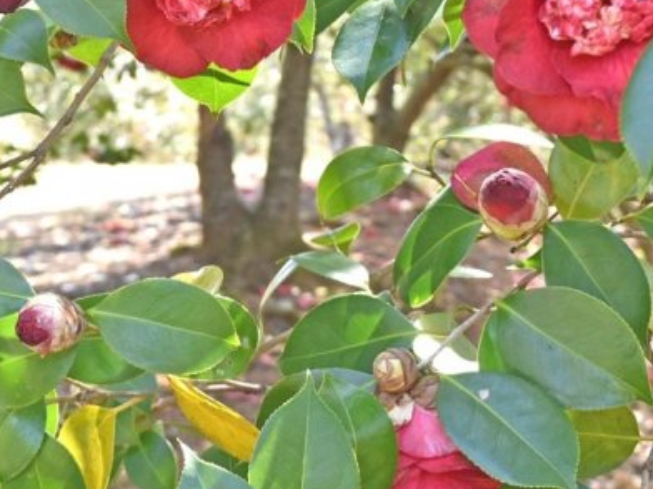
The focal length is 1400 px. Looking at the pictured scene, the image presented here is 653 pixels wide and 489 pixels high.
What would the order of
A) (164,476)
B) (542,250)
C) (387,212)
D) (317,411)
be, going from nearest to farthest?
(317,411) → (542,250) → (164,476) → (387,212)

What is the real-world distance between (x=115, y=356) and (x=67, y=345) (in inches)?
1.5

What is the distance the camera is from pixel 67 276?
6.17 m

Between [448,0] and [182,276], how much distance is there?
29cm

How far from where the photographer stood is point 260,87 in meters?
12.5

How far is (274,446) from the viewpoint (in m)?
0.76

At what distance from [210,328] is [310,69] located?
4281mm

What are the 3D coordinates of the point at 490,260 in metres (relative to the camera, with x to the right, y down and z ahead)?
(0.76, 0.07, 6.55)

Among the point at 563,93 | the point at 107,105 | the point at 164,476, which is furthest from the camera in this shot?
the point at 107,105

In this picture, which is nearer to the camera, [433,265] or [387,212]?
[433,265]

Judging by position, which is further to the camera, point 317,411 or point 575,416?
point 575,416

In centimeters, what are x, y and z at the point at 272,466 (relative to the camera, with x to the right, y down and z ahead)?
(-3, 12, 76)

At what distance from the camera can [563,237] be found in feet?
2.93

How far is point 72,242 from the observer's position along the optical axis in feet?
23.7

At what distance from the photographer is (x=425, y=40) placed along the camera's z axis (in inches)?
200

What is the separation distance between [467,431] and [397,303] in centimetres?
29

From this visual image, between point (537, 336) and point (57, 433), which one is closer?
point (537, 336)

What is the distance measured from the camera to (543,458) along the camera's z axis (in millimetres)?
782

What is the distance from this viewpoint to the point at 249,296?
536 centimetres

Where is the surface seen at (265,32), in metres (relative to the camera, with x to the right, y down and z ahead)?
(-0.03, -0.12, 0.78)

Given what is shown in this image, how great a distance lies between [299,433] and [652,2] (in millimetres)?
300

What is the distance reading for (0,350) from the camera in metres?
0.87

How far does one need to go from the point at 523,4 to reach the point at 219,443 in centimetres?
49
